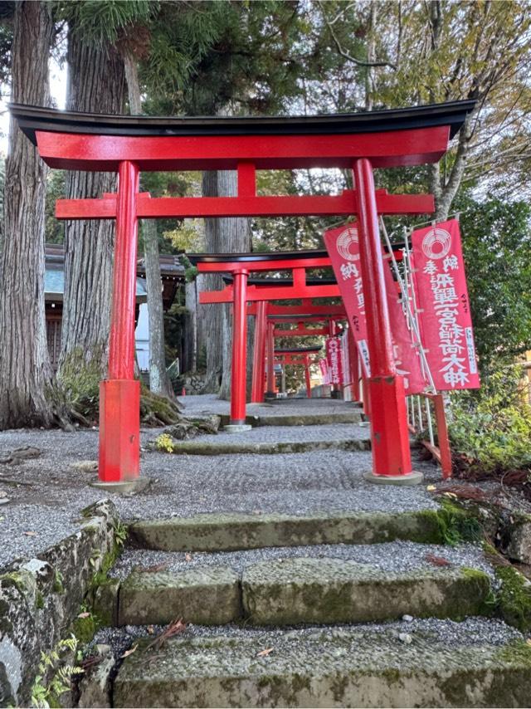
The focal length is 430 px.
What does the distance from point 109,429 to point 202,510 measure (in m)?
1.08

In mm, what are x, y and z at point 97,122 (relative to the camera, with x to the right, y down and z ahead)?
(-1364, -1882, 3459)

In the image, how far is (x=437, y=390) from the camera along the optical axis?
3789 mm

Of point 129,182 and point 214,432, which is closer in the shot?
point 129,182

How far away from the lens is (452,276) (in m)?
3.80

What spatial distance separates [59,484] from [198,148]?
2907 millimetres

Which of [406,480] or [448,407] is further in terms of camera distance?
[448,407]

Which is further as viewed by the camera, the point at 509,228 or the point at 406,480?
the point at 509,228

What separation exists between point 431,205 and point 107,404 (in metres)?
3.30

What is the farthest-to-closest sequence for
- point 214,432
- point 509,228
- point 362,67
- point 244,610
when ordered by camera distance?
point 362,67 > point 509,228 > point 214,432 > point 244,610

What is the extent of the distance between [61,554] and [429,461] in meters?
3.41

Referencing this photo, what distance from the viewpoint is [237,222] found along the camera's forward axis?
1091 centimetres

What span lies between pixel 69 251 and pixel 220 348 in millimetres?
7692

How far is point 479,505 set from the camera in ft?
8.21

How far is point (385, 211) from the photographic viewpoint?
12.6ft

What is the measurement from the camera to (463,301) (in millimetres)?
3779

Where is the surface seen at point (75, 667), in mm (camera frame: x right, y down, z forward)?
(-653, 1079, 1469)

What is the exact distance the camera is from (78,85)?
6.70 meters

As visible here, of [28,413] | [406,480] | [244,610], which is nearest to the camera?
[244,610]

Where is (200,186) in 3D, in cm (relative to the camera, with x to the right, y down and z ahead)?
(-279, -719, 1823)

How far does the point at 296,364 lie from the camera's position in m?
29.0

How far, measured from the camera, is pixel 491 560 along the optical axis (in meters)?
2.07

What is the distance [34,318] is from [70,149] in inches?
103
